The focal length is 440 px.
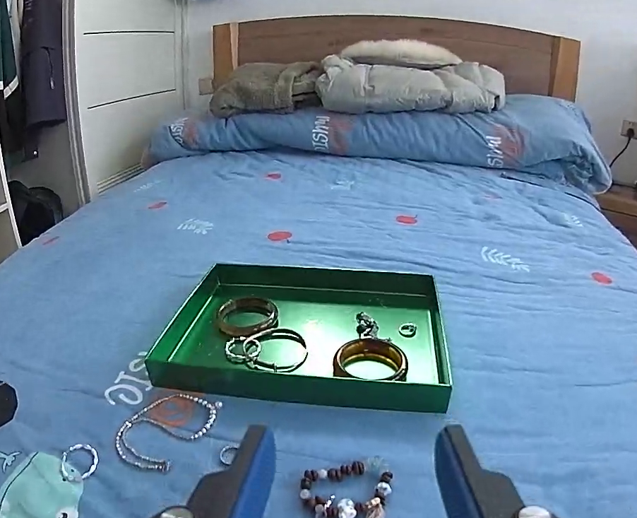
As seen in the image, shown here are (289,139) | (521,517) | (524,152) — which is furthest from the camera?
(289,139)

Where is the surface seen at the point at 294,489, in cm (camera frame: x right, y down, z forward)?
(-2.1, 17.8, 30.3)

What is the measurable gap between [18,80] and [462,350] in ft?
5.198

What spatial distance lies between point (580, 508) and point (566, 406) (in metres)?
0.128

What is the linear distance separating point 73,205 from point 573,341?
1.725m

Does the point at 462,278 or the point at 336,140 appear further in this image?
the point at 336,140

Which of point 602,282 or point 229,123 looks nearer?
point 602,282

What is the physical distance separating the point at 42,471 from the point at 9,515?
58mm

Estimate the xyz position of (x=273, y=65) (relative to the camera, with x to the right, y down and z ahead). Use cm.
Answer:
(-17.5, -72.1, 149.3)

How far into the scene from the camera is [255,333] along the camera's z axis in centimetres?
48.8

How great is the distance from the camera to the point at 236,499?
0.262 ft

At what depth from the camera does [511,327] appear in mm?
503

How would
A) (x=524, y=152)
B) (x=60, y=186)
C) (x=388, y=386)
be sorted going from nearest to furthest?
1. (x=388, y=386)
2. (x=524, y=152)
3. (x=60, y=186)

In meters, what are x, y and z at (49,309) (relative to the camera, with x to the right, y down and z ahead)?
(-0.416, 0.063, 0.571)

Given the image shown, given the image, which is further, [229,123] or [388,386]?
[229,123]

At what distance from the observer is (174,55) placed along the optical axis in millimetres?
1886

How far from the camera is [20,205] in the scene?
4.397 ft

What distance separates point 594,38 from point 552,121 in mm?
656

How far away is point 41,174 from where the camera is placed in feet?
4.928

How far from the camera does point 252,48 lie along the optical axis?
1.783 meters

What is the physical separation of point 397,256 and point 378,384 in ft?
1.137

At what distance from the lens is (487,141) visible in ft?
4.097

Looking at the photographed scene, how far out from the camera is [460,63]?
4.576 ft
